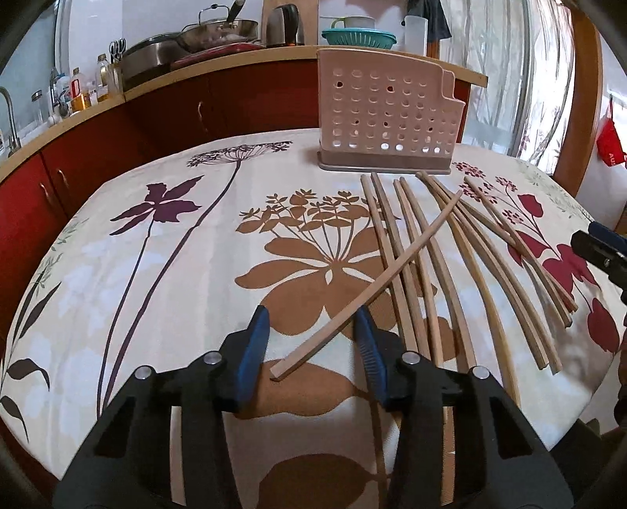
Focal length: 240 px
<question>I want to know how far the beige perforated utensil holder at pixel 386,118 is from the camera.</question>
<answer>230 mm.</answer>
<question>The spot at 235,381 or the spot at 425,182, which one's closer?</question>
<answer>The spot at 235,381.</answer>
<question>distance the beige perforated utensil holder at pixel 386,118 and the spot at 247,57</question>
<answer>489 mm.</answer>
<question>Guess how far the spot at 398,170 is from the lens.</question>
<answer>273 mm.</answer>
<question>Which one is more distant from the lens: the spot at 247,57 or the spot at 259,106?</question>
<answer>The spot at 259,106.</answer>
